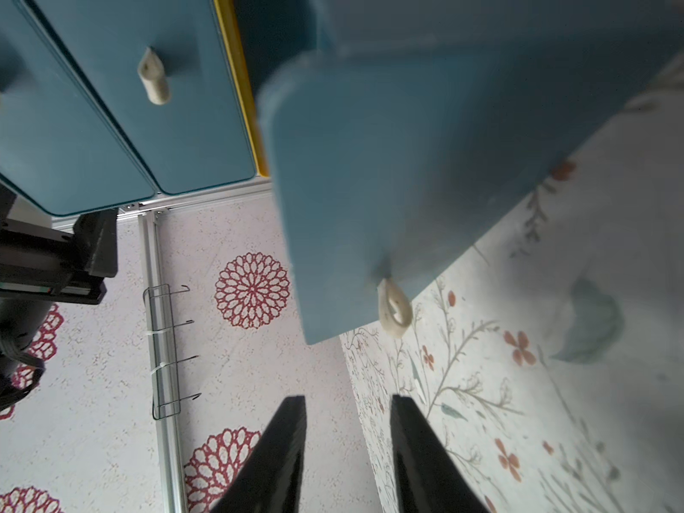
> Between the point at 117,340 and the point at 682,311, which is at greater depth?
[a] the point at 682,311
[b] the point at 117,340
b
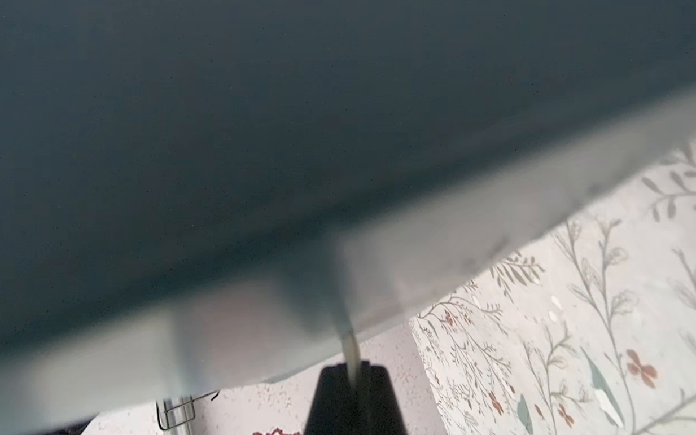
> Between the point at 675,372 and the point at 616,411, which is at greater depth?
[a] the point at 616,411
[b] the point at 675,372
a
